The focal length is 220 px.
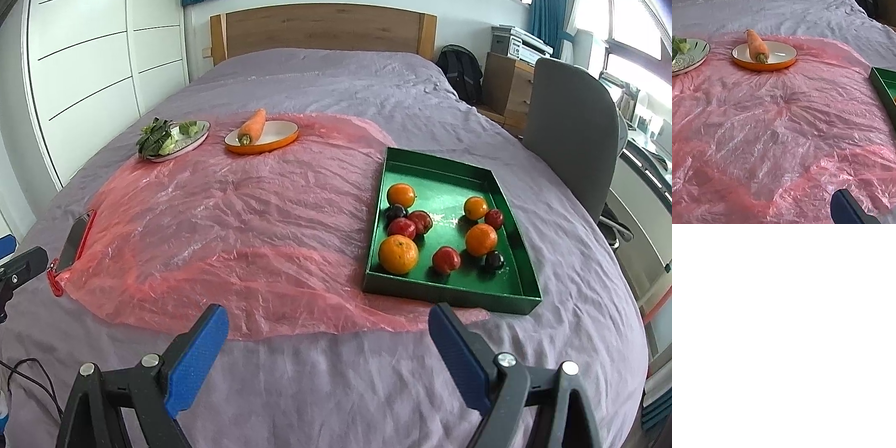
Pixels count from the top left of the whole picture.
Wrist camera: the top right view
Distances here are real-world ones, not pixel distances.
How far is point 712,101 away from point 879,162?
30.8 cm

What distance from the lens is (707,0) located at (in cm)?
111.9

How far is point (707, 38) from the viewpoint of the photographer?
62.5 cm

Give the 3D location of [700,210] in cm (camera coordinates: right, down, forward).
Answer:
(-9.3, 11.5, 22.8)

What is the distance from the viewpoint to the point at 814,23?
903 millimetres

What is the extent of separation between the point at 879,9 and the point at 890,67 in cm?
152.3

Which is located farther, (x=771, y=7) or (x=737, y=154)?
(x=771, y=7)

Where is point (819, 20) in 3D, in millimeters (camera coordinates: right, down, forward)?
(175, -404, 941)

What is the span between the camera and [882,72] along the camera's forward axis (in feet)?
1.818

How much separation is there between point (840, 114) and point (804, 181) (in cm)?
16.4

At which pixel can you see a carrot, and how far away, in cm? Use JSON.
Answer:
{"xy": [756, 50], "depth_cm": 52.4}

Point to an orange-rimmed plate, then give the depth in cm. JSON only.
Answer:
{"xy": [778, 55], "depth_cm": 58.6}

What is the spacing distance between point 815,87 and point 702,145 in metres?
0.259

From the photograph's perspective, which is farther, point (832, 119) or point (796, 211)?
point (832, 119)

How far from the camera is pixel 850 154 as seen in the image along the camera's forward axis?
0.323 meters

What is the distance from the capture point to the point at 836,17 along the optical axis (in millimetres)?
1058

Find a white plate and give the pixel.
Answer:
(687, 60)

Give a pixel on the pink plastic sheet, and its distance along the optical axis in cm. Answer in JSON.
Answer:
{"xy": [737, 129], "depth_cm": 34.7}

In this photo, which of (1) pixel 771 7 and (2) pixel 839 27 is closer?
(2) pixel 839 27

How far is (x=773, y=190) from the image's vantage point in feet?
0.867

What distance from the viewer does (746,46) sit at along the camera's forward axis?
615 mm
